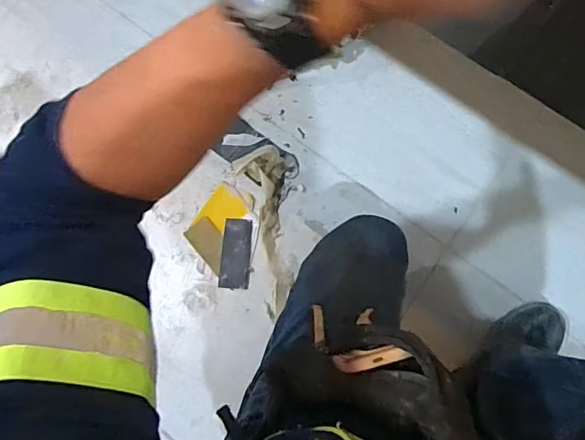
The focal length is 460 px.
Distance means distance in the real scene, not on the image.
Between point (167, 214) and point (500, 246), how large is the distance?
69.5cm

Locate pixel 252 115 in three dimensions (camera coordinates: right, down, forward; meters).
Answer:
(-0.085, -0.233, 1.002)

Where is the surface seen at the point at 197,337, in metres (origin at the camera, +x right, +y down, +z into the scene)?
(-0.183, 0.227, 0.954)

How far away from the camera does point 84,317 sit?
248mm

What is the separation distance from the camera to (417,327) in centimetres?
92.7

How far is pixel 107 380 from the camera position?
245 mm

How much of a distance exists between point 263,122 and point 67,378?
32.49 inches

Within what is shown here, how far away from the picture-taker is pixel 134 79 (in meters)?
0.251

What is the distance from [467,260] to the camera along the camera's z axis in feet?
3.071

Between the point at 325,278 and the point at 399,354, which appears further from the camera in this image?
the point at 325,278

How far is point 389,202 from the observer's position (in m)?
0.960

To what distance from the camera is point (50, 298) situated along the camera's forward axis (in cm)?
24.5

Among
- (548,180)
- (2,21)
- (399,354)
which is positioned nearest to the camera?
(399,354)

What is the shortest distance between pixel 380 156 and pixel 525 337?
0.441 metres

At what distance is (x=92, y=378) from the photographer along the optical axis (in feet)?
0.789

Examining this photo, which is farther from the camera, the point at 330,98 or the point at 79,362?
the point at 330,98

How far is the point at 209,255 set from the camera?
978 mm

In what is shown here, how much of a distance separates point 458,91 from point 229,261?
61.0cm

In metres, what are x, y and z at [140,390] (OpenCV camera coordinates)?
(-0.078, 0.087, 0.258)

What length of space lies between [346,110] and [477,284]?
457 millimetres

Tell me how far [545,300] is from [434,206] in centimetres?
28.4

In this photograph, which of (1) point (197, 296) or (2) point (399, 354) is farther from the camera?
(1) point (197, 296)

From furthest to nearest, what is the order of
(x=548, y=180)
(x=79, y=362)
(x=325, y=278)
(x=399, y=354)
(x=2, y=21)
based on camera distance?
(x=2, y=21) → (x=548, y=180) → (x=325, y=278) → (x=399, y=354) → (x=79, y=362)
